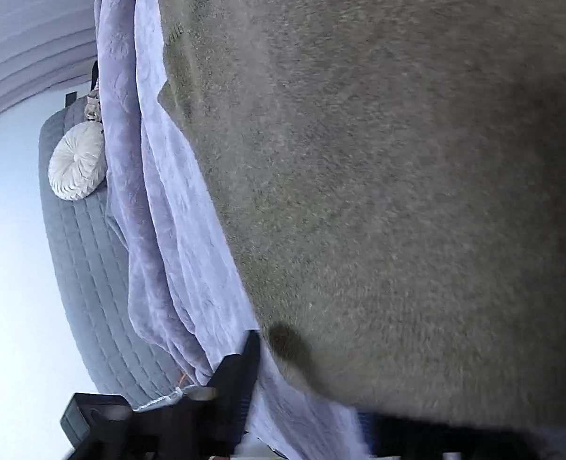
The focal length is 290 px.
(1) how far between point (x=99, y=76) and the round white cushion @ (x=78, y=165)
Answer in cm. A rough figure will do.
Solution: 82
